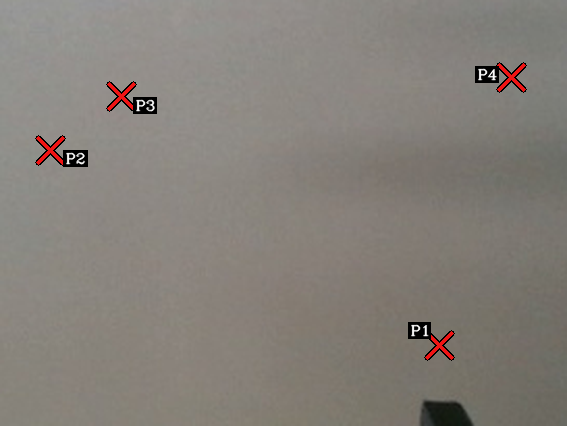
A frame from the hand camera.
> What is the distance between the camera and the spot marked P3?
560 millimeters, roughly.
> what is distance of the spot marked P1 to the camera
Somewhere near 626 millimeters.
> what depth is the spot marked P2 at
Approximately 573 millimeters.
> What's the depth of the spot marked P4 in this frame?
558 millimeters from the camera.
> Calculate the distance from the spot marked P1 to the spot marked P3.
Approximately 301 millimeters.
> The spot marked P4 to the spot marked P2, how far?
Straight line: 330 millimeters.
